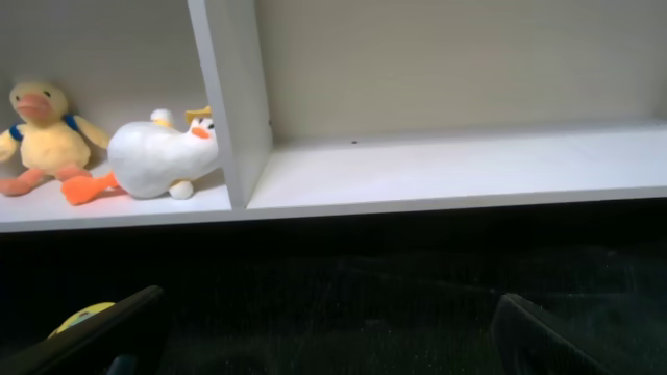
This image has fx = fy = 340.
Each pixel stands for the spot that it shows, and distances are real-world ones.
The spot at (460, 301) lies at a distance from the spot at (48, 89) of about 0.513 m.
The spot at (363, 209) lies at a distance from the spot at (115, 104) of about 0.360 m.
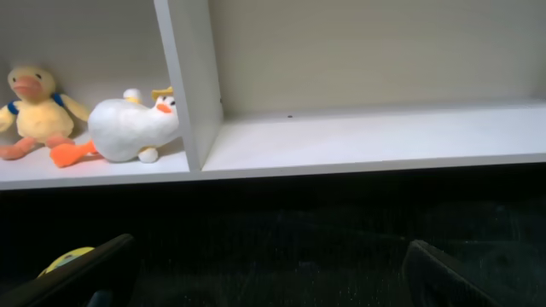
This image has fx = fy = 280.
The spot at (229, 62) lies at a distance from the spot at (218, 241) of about 0.273 m.
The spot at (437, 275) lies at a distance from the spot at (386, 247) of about 0.256 m.
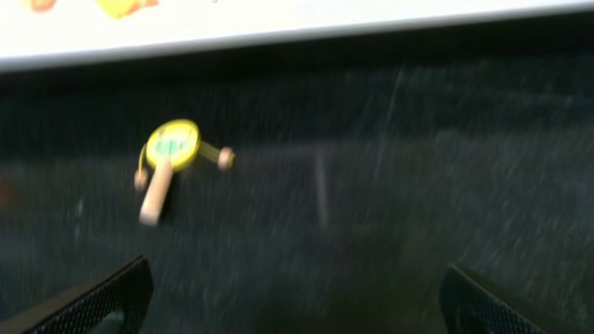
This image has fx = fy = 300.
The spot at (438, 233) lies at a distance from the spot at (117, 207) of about 0.274 m.
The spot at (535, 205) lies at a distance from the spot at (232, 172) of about 0.245 m.
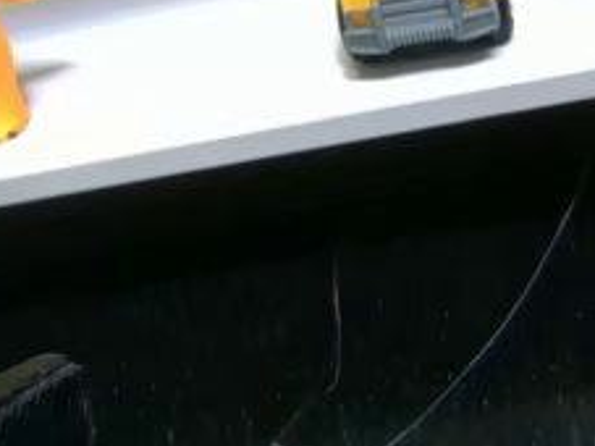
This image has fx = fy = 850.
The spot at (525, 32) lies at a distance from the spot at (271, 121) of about 0.102 m.
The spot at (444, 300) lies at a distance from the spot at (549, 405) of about 0.073 m.
